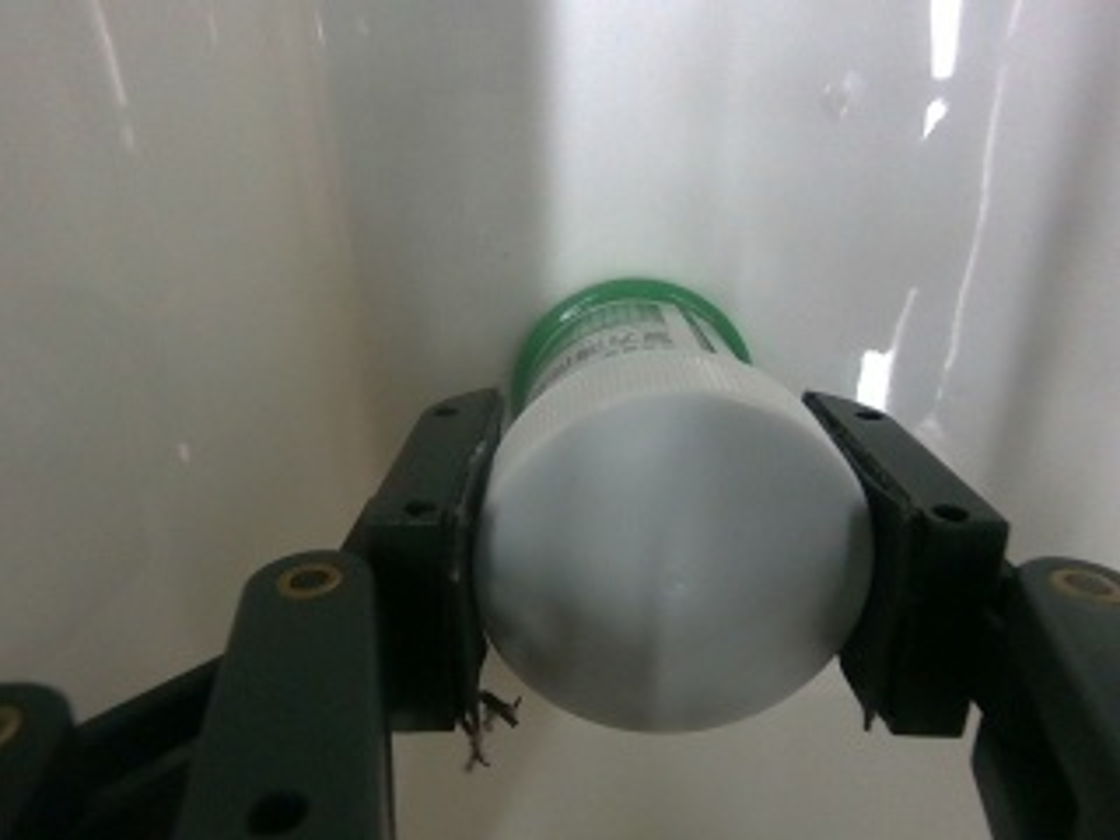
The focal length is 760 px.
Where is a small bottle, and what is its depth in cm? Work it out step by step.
Position in the image: (673, 540)
Endpoints: (495, 471), (870, 559)
Size in pixels = sqrt((870 - 495)^2 + (559 - 471)^2) = 385 px
Real size: about 3.9 cm
Distance from the camera = focal length * real size / size in pixels = 760 * 3.9 / 385 = 7.7 cm
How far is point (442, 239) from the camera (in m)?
0.120
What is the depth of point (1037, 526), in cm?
14.0
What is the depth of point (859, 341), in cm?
12.6
